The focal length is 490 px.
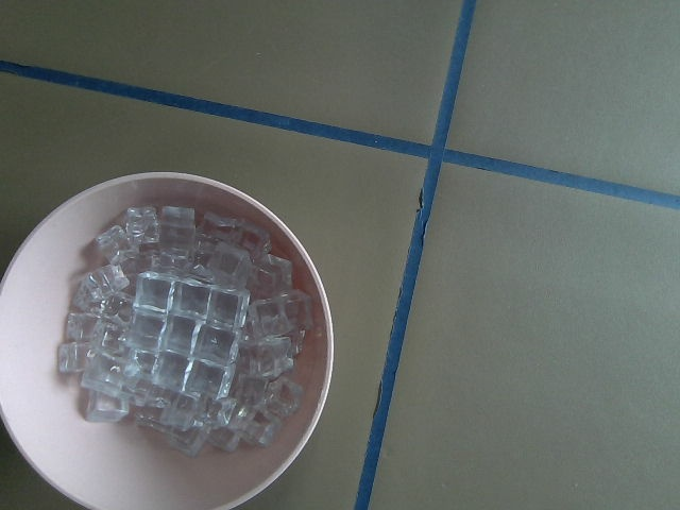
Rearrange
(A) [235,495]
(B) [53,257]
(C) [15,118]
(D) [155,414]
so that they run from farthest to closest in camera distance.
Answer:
(C) [15,118] > (D) [155,414] > (B) [53,257] > (A) [235,495]

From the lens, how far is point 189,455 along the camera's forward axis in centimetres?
33.3

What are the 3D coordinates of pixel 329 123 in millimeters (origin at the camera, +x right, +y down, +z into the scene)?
(-9, -100, 380)

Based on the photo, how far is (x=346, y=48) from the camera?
0.38m

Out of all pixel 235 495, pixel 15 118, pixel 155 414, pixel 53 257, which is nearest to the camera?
pixel 235 495

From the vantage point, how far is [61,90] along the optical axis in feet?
1.27

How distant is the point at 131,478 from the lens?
1.022ft

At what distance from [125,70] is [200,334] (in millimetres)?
222

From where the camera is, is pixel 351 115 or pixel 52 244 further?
pixel 351 115

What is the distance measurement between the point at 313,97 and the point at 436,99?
94mm

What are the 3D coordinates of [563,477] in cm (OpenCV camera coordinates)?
(16.5, 16.7, 36.5)

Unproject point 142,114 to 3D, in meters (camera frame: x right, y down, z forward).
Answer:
(-0.156, -0.109, 0.386)

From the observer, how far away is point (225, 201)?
12.06 inches

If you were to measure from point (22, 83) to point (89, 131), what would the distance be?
0.07 m

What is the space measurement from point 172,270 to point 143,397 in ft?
0.29

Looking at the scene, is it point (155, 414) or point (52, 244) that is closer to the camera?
point (52, 244)

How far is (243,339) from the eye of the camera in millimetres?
322

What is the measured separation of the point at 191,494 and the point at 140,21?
350mm

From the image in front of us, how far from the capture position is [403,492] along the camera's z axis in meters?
0.37

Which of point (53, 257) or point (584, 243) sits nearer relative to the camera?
point (53, 257)

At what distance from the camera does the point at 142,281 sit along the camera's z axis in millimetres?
322

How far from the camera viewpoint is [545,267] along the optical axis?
37.0 centimetres

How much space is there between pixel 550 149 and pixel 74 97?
373mm
